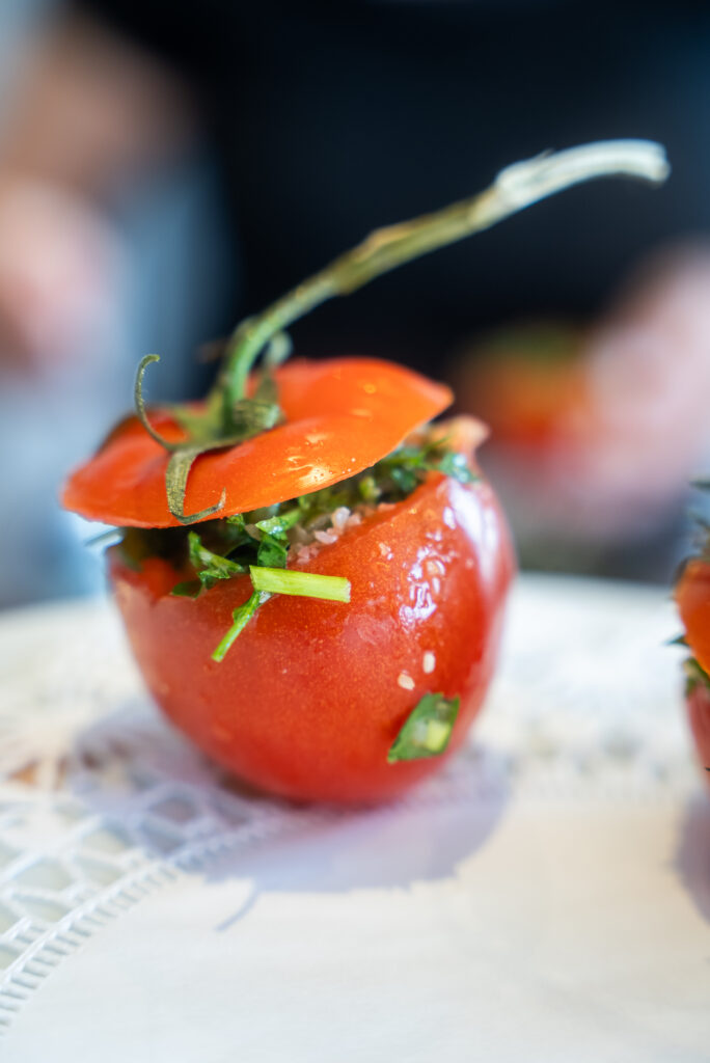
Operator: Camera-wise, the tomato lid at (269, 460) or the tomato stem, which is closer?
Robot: the tomato lid
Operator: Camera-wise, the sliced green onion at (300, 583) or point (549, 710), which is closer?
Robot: the sliced green onion at (300, 583)
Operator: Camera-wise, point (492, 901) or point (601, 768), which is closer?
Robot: point (492, 901)
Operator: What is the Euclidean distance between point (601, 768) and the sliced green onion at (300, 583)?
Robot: approximately 68 millimetres
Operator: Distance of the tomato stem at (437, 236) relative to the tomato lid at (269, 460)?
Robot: approximately 49 millimetres
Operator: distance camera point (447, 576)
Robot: approximately 171 millimetres
